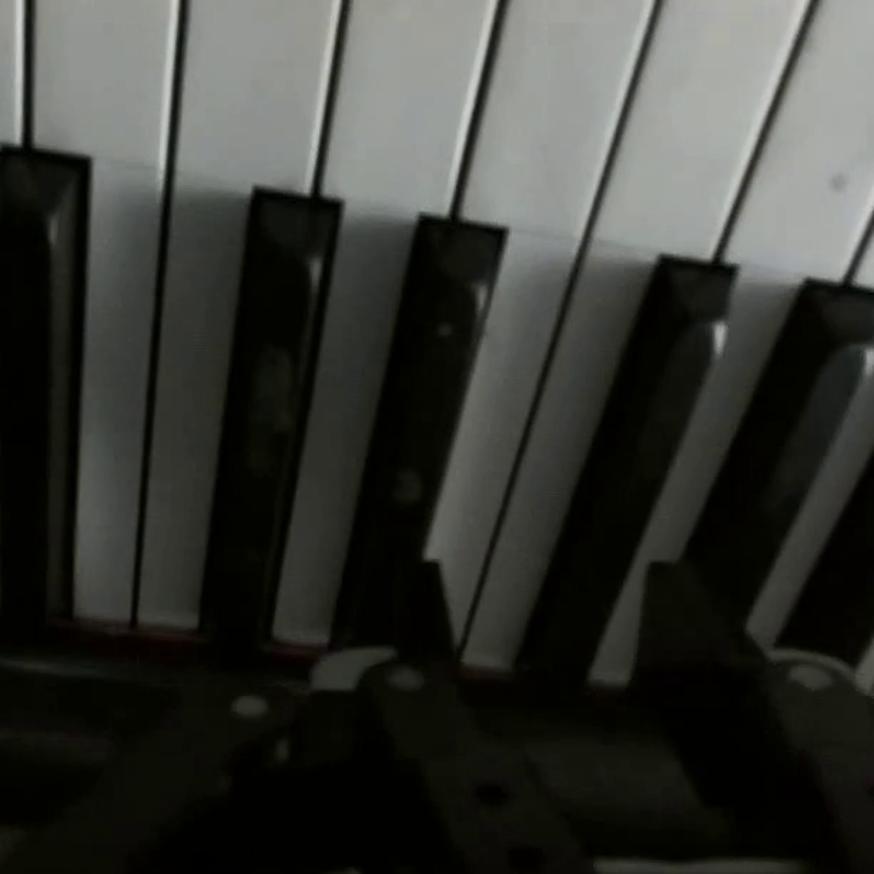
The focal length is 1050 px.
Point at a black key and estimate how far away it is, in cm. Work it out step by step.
Pixel: (418, 414)
Endpoints: (372, 426), (451, 445)
Size in the image = sqrt((451 - 372)^2 + (445 - 426)^2) = 81 px
Real size: about 1.5 cm
Distance from the camera = focal length * real size / size in the image = 1050 * 1.5 / 81 = 19.4 cm
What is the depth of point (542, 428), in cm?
19.2
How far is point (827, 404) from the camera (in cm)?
17.6
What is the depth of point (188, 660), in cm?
21.3
